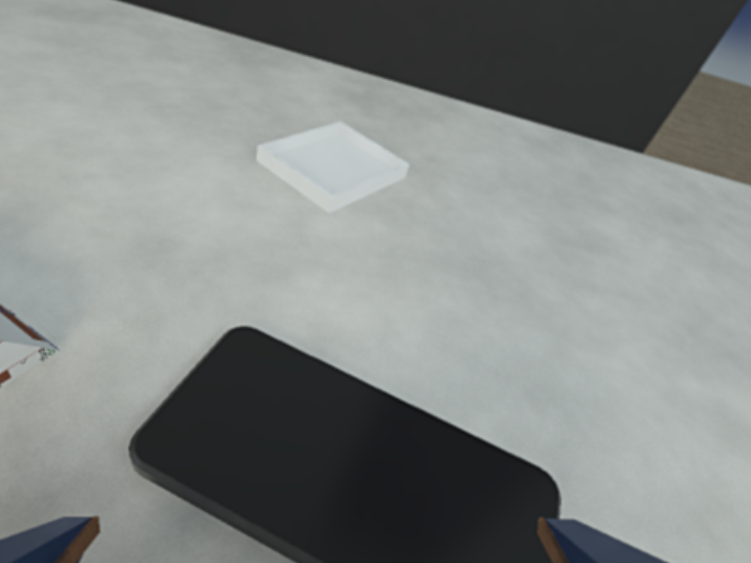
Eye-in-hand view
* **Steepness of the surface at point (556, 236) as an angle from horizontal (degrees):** 0 deg
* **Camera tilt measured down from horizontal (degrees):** 41 deg
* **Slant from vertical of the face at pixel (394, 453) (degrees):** 90 deg
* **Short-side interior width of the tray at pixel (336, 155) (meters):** 0.060 meters
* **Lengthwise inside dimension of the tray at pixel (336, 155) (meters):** 0.073 meters
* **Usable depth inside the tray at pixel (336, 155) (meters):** 0.008 meters
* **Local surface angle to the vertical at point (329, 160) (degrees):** 90 deg
